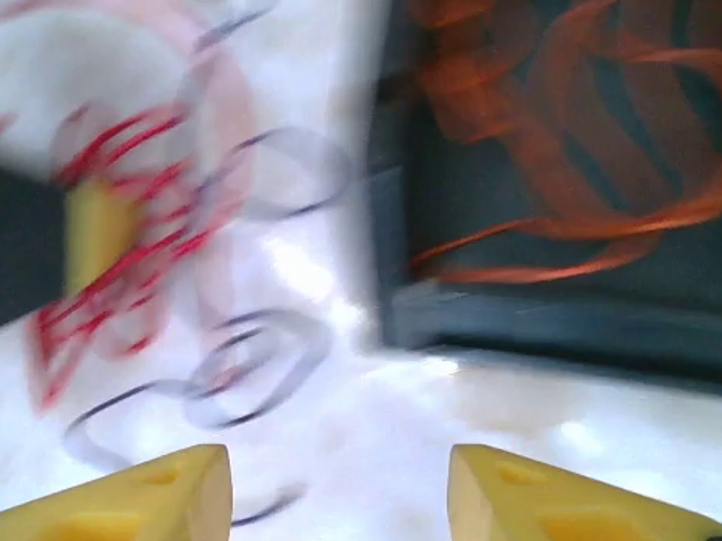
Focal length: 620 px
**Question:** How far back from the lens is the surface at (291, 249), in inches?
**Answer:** 8.6 in

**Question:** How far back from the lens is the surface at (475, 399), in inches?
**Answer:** 7.8 in

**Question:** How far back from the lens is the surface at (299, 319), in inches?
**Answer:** 8.4 in

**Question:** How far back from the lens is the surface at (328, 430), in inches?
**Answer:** 8.1 in

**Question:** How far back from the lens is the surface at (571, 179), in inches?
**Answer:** 7.8 in

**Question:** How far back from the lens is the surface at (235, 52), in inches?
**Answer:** 9.2 in

